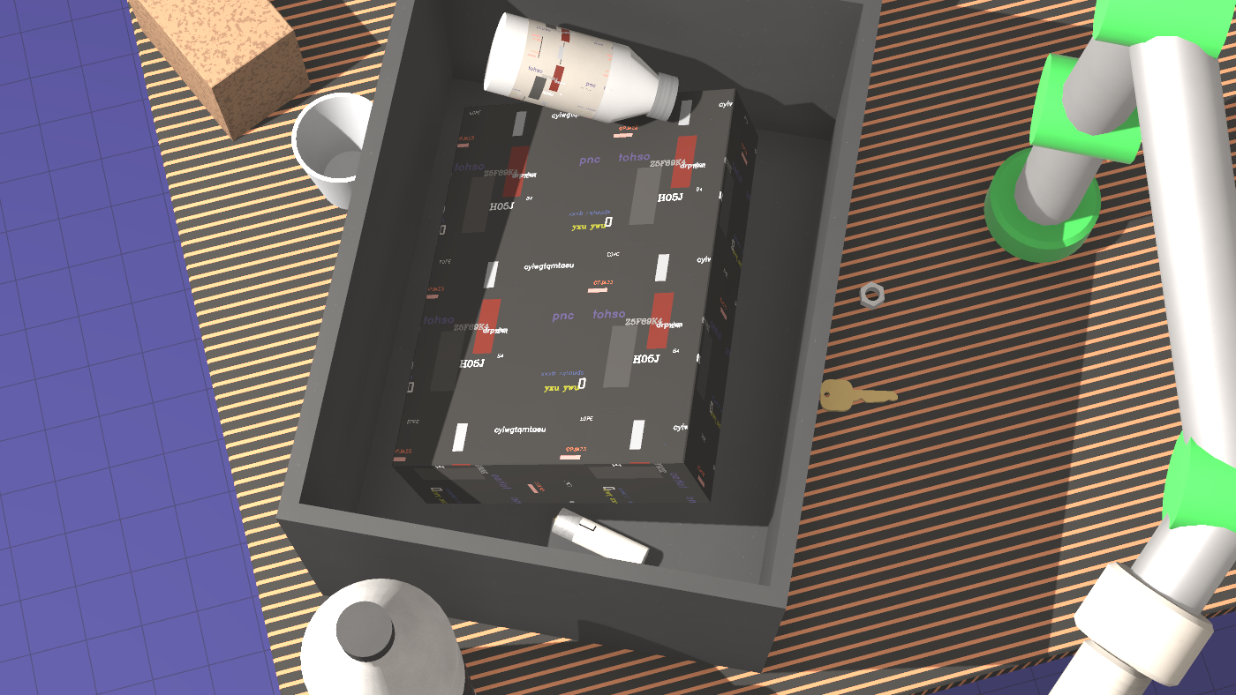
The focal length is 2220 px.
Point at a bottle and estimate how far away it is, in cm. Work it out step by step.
Pixel: (575, 72)
Opposite edges: (491, 50), (675, 100)
Size in pixels = sqrt((675 - 491)^2 + (100 - 50)^2) = 191 px
Physical size: about 12.5 cm
Distance = focal length * physical size / size in pixels = 2220 * 12.5 / 191 = 145.3 cm
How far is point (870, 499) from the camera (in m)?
1.521
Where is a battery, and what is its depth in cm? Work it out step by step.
Pixel: (598, 538)
Opposite edges: (555, 518), (644, 560)
Size in pixels = sqrt((644 - 555)^2 + (560 - 518)^2) = 98 px
Physical size: about 6.7 cm
Distance = focal length * physical size / size in pixels = 2220 * 6.7 / 98 = 151.8 cm
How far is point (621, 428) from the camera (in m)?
1.369
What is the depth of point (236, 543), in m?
2.371
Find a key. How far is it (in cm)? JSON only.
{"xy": [848, 395], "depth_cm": 154.1}
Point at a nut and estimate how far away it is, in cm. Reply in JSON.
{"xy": [875, 289], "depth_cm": 156.3}
